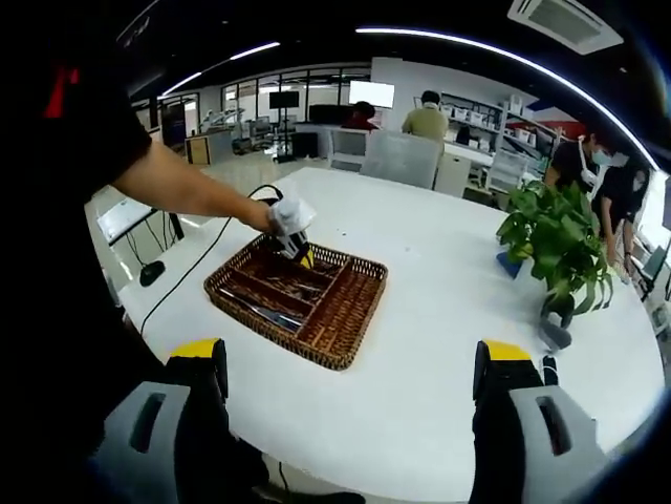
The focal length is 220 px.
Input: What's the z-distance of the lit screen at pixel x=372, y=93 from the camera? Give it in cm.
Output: 249.4 cm from the camera.
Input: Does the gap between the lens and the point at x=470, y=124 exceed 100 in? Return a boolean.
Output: True
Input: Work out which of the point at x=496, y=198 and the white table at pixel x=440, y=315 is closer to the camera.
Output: The white table at pixel x=440, y=315.
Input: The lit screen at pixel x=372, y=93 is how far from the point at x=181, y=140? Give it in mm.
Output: Around 6037 mm.
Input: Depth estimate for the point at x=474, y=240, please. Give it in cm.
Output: Depth: 69.9 cm.
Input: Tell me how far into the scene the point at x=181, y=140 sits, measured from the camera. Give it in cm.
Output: 479.5 cm from the camera.
